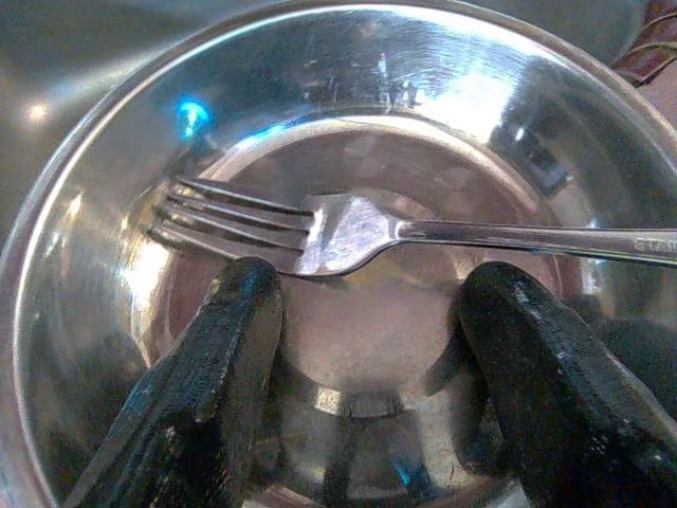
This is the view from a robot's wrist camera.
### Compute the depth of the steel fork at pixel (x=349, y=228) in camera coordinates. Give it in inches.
Roughly 4.7 in from the viewpoint.

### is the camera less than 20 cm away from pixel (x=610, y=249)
yep

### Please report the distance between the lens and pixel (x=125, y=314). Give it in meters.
0.120 m or so.

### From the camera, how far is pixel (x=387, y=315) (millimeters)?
111 mm from the camera.

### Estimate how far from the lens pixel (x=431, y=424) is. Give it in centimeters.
I'd estimate 9.9 cm.

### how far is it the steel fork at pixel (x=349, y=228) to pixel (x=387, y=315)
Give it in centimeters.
Around 2.7 cm, point to point.

